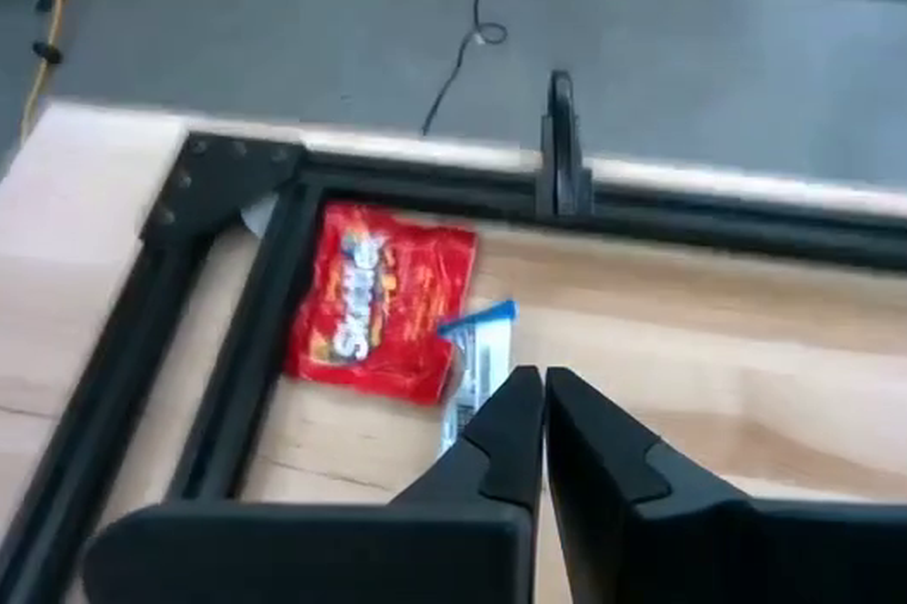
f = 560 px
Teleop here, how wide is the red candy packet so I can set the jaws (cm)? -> around 6.3 cm
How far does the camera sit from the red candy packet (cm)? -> around 24.9 cm
